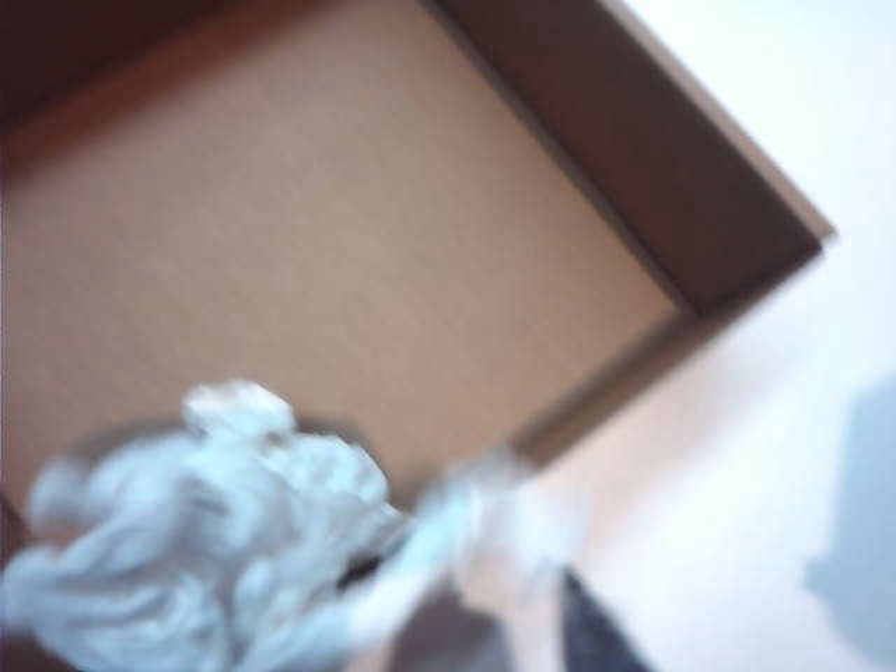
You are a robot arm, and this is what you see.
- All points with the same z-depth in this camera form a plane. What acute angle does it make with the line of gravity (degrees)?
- Approx. 77°
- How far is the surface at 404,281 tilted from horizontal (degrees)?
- Approx. 0°
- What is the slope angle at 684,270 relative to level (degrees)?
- Approx. 88°
